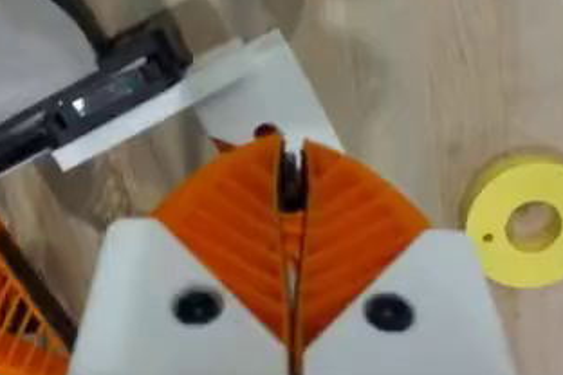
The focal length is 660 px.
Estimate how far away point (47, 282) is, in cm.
44.1
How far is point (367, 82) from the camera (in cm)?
41.1
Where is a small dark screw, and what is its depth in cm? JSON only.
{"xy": [387, 307], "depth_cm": 13.3}
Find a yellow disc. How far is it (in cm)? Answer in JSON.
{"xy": [524, 179], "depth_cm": 41.5}
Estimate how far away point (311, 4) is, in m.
0.397
